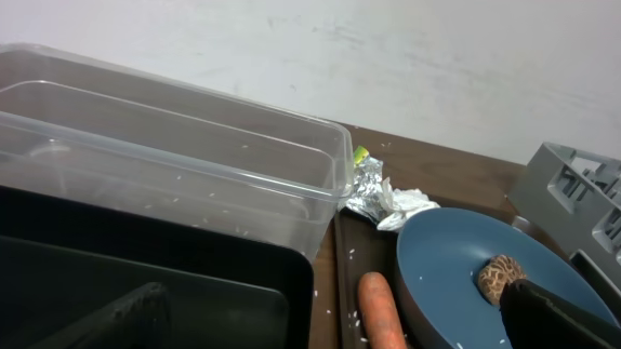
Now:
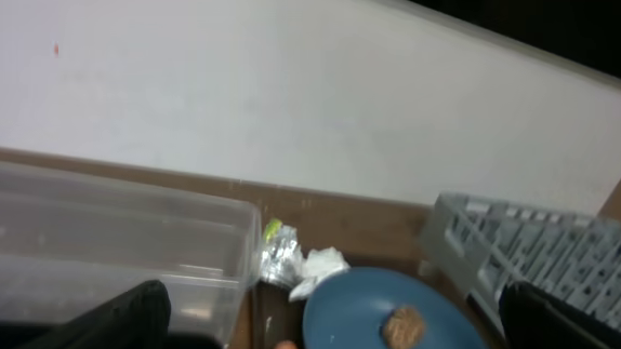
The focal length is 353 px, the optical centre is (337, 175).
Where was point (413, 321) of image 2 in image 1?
[514, 273]
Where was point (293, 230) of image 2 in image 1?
[379, 163]
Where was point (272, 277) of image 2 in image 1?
[355, 209]
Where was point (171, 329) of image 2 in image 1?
[257, 239]
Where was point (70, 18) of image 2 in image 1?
out of view
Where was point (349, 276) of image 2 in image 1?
[444, 213]
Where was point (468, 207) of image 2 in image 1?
[574, 163]
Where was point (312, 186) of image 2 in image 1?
[391, 130]
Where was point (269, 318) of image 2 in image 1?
[352, 250]
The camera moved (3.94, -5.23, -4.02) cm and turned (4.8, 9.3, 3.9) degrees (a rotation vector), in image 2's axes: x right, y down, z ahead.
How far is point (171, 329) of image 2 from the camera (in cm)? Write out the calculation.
Same point in image 1: (257, 239)
Lens distortion: small
With the camera's turn undone = (257, 239) rotated by (-4.8, -9.3, -3.9) degrees = (198, 282)
Shift in y = 282 - 329 = -47 px
Pixels from centre = 282 - 175 = 107 px
Depth = (focal length * move down - pixels from centre * move ahead) / shift = (353 * (-5.23) - 107 * (-4.02)) / (-47) = (-1846.19 - (-430.14)) / (-47) = -1416.05 / (-47) = 30.1 cm
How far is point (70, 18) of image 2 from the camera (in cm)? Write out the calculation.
Same point in image 1: out of view, so can't triangulate
Estimated depth: about 47.6 cm
